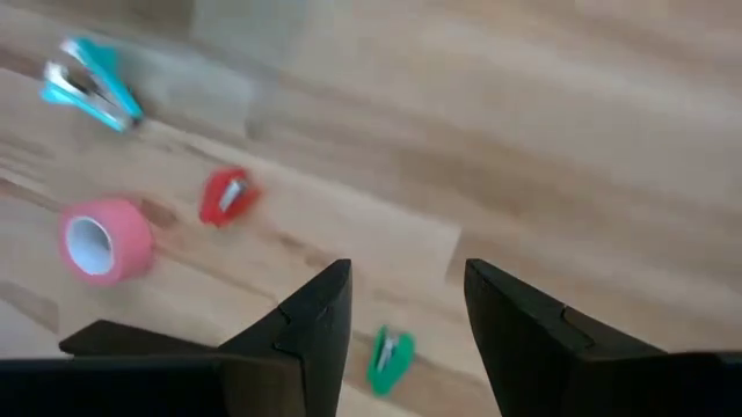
width of the pink tape roll (centimetres) = 6.7
the pink tape roll distance to camera (centimetres) = 26.9
point-to-point distance the red staple remover seen at (226, 197)–the pink tape roll seen at (106, 239) (centimetres) = 11.1
